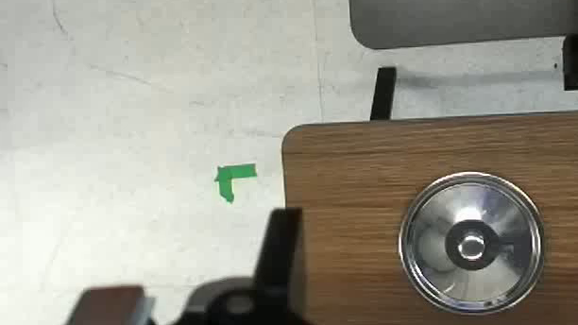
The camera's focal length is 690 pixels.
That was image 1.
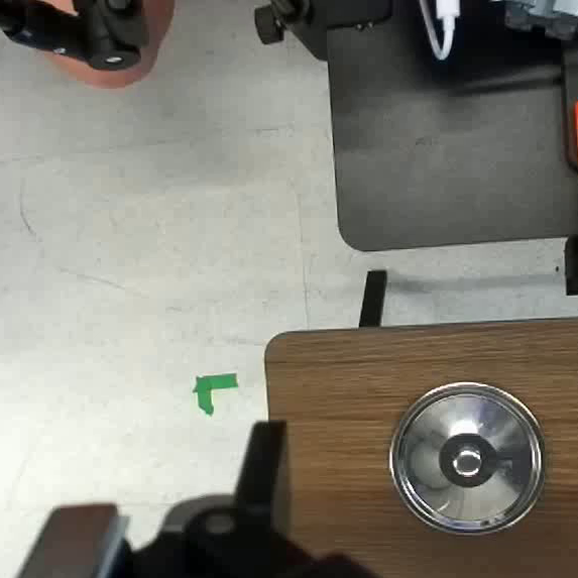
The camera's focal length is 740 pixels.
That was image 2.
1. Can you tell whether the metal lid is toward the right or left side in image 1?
right
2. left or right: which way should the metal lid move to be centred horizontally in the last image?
left
